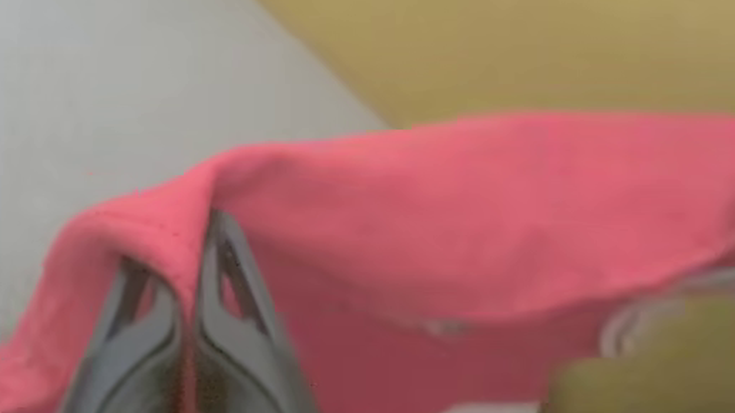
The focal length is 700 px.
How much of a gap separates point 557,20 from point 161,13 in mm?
468

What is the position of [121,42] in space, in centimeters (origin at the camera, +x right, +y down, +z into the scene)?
(-27.0, -18.5, 73.9)

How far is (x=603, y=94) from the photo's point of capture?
0.762 metres

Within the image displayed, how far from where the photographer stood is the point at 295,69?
0.904 meters

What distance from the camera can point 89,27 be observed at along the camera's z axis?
738 millimetres

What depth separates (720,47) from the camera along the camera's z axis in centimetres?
69.3

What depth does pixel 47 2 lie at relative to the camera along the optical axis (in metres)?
0.755

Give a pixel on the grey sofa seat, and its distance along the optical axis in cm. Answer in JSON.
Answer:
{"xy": [42, 43], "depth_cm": 66.4}

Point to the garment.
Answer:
(554, 197)

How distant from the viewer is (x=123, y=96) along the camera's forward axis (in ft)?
2.084

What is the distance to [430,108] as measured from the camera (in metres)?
0.930

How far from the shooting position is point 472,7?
0.903 metres

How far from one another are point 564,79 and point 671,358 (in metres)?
0.290

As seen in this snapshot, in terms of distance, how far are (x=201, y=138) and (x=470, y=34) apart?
1.352 feet

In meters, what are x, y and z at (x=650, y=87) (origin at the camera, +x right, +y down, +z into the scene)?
(0.257, -0.113, 0.729)
